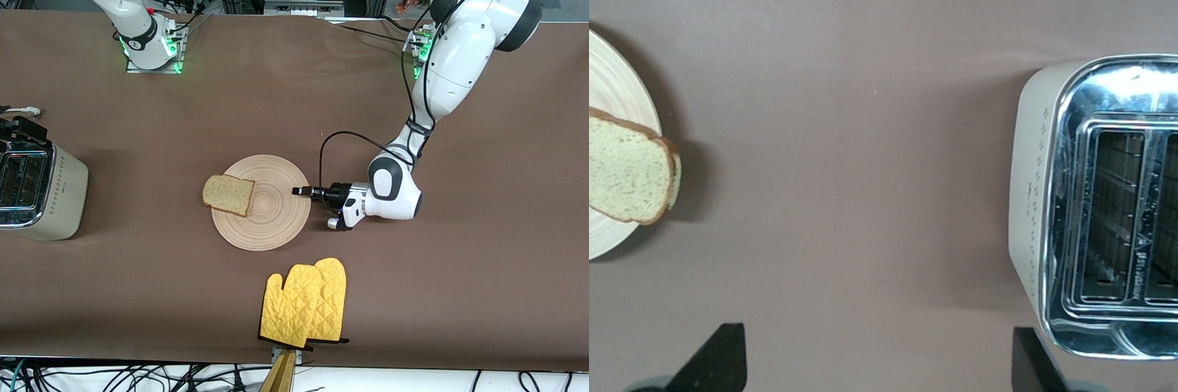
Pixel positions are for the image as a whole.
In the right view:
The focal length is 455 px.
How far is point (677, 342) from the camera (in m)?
0.580
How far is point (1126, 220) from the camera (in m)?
0.376
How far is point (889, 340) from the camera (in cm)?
57.0
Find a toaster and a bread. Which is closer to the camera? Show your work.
Toaster: at (1144, 205), depth ≈ 35.5 cm
Bread: at (611, 176), depth ≈ 51.4 cm
Comparison: 35.5 < 51.4
Closer to the camera: toaster
